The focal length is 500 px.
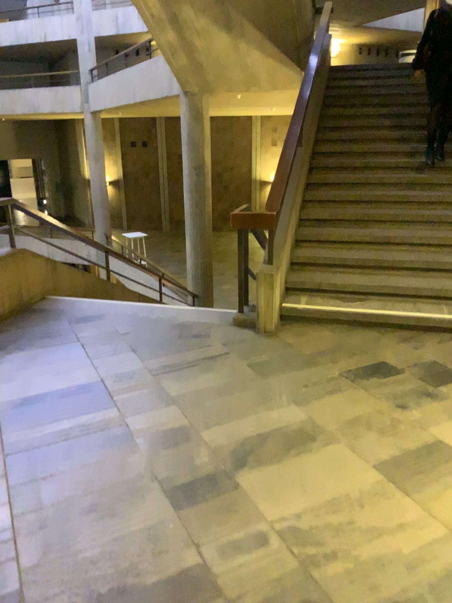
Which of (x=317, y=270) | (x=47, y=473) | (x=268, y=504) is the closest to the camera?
(x=268, y=504)

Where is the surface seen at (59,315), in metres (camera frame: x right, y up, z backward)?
(-1.45, -0.18, -4.34)

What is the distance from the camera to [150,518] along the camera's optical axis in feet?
6.61

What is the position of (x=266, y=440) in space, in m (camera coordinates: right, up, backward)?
(0.21, -0.73, -2.52)

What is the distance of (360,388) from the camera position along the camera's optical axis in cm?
302

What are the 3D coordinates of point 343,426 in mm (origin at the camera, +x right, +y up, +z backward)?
(626, -694, -2631)

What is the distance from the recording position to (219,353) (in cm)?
354

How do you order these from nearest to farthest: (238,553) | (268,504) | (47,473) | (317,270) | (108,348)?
(238,553), (268,504), (47,473), (108,348), (317,270)

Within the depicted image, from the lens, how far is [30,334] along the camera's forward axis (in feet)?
12.9

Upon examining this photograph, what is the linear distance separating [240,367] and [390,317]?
4.68 ft

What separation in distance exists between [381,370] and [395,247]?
5.47 feet

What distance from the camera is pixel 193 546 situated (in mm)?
1874

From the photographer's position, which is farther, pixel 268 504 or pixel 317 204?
pixel 317 204

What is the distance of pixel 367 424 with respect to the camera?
104 inches

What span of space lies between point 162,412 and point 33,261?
2.49m

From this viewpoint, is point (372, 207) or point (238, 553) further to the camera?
point (372, 207)

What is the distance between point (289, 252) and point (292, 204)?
0.64m

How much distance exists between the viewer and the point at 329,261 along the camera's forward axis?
4496 millimetres

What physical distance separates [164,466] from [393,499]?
1.02 metres

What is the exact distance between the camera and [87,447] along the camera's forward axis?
247 cm

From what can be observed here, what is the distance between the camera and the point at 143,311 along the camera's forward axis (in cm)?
437

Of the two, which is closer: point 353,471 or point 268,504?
point 268,504

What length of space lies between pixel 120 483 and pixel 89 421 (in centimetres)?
57
